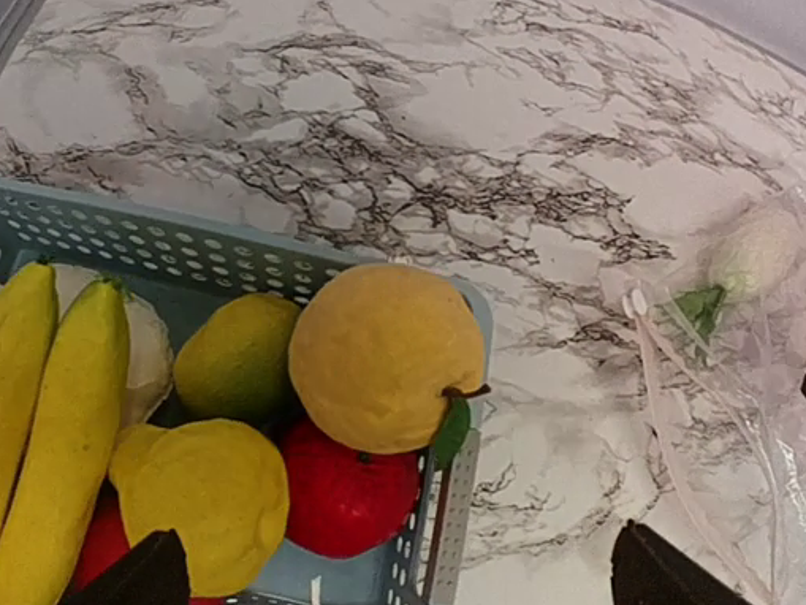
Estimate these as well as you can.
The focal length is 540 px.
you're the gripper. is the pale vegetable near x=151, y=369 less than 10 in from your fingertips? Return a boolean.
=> True
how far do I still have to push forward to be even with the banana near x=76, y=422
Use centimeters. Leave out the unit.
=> 7.1
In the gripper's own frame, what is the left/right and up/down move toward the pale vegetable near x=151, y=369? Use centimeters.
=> left by 11.7, down by 4.5
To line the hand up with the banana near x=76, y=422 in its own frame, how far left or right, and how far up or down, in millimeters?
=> left by 119, down by 28
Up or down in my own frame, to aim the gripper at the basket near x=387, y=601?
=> down
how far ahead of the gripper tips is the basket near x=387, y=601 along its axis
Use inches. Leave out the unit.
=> 3.8
